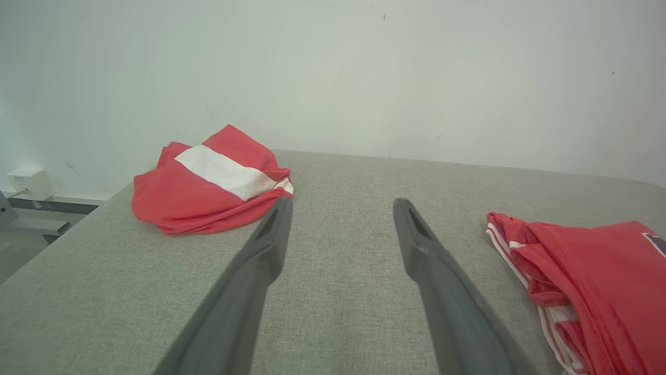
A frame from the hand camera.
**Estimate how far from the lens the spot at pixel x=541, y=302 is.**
About 0.212 meters

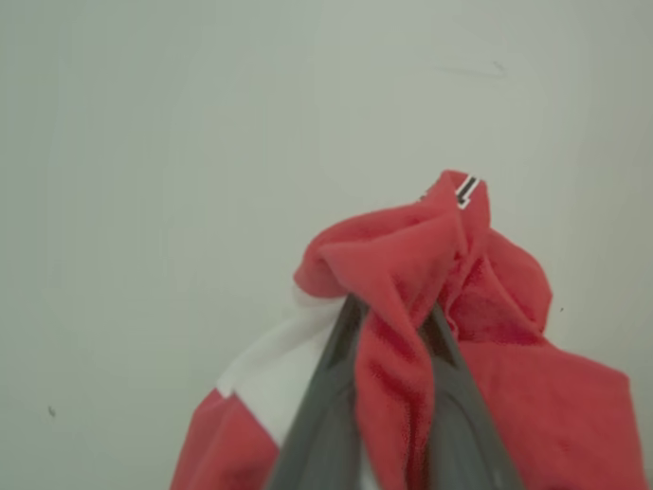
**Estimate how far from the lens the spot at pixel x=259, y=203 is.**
About 0.413 meters

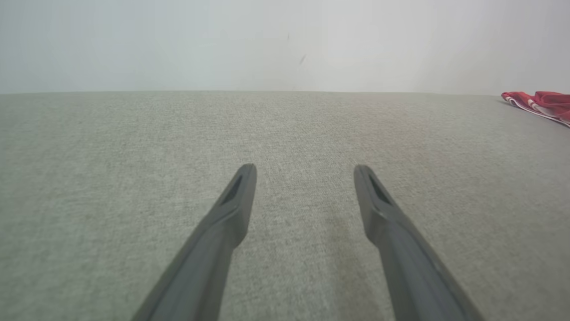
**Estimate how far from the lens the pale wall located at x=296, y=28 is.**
About 0.447 meters

